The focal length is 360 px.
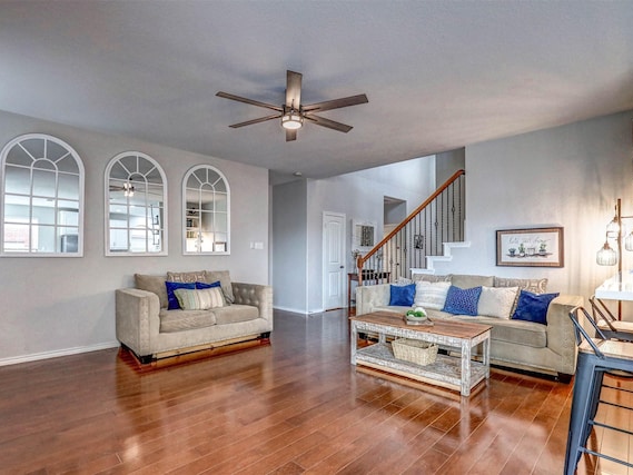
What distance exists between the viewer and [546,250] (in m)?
4.37

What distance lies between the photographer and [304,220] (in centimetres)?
707

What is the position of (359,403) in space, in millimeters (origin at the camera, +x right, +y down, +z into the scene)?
(339, 1309, 2873)

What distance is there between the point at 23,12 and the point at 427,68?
2758 millimetres

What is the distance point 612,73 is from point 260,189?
4.58 meters

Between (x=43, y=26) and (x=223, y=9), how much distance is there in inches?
47.4

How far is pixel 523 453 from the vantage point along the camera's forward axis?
221cm

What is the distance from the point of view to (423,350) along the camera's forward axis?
335 centimetres

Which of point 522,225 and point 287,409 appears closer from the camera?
point 287,409

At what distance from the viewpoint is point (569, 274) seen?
4.25 metres

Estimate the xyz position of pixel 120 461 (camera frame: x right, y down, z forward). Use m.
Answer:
(-1.13, 1.28, 2.03)

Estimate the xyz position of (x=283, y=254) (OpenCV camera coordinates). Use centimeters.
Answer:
(-70, 35, 752)

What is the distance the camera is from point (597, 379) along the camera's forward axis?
2.08 metres

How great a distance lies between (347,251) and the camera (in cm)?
783

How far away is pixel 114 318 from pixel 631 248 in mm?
5548

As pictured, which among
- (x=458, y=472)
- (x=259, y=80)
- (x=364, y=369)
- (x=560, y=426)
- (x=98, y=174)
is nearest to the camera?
(x=458, y=472)

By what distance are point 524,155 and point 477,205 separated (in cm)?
80

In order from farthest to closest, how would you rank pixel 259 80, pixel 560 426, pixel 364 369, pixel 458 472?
pixel 364 369
pixel 259 80
pixel 560 426
pixel 458 472

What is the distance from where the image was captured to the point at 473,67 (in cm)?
287

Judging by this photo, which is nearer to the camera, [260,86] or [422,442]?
[422,442]

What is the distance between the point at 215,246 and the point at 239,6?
3816 mm

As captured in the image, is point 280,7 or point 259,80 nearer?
point 280,7

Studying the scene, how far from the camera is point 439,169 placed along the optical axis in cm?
710
